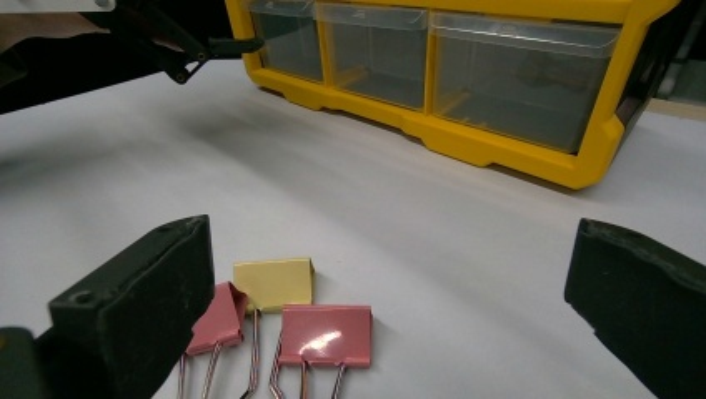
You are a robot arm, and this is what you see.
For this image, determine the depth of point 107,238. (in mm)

249 millimeters

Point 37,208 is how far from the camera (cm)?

28.6 centimeters

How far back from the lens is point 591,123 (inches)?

8.4 inches

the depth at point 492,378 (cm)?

15.4 centimeters

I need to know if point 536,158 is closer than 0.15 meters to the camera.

No

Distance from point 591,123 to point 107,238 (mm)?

323 millimeters

